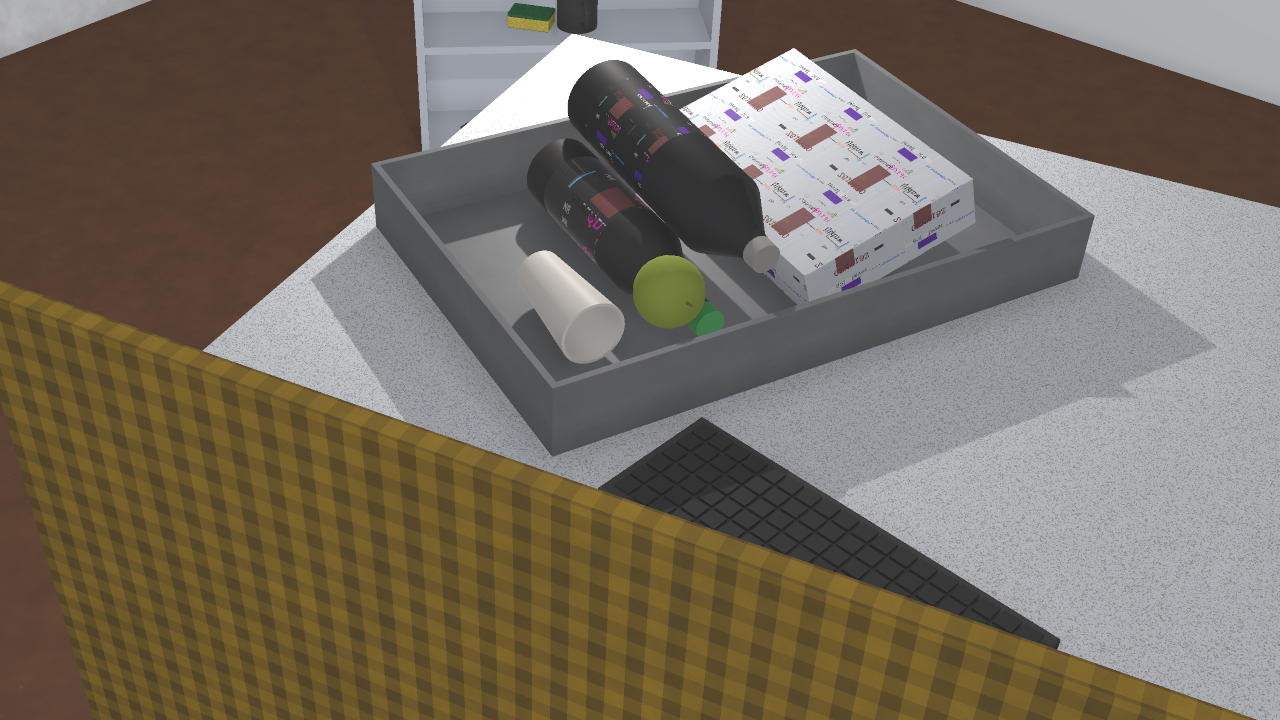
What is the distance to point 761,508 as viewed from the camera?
1206 millimetres

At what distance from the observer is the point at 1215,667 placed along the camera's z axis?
1115mm

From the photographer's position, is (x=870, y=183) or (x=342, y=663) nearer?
(x=342, y=663)

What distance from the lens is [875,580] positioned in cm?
114.8

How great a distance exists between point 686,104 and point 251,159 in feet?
5.968

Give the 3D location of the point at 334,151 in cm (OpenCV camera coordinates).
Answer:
(-67.0, -45.7, 326.7)

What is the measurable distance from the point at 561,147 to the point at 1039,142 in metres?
2.166

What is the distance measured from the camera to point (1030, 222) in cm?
154.7

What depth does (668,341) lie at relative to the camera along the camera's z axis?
1400mm

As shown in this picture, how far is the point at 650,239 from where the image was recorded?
1.407 m

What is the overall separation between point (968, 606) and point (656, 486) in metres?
0.266

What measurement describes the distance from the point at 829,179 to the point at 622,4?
191.9cm

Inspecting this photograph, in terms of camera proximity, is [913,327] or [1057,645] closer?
[1057,645]

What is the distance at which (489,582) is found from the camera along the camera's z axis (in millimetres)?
1022

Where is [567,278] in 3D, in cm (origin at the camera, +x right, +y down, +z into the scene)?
(-6.7, -7.5, 136.9)

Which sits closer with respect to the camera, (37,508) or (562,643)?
(562,643)

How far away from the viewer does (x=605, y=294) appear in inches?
57.30
